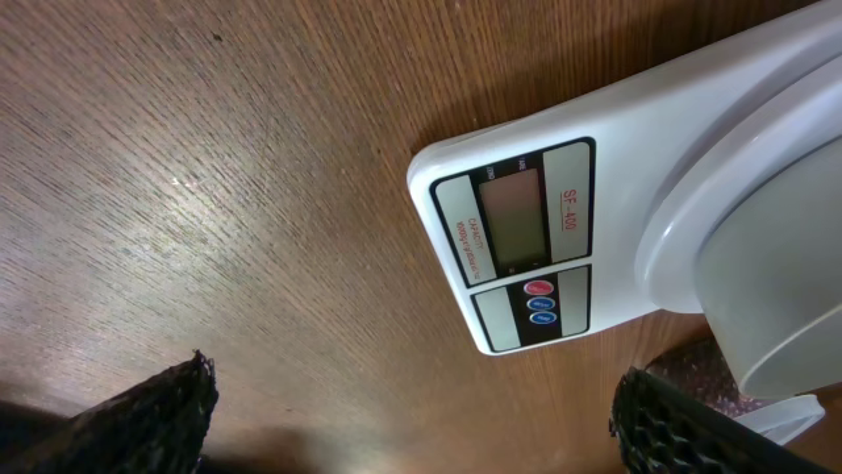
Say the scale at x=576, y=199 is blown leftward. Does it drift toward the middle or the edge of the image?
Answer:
the middle
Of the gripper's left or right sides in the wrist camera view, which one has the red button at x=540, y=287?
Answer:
right
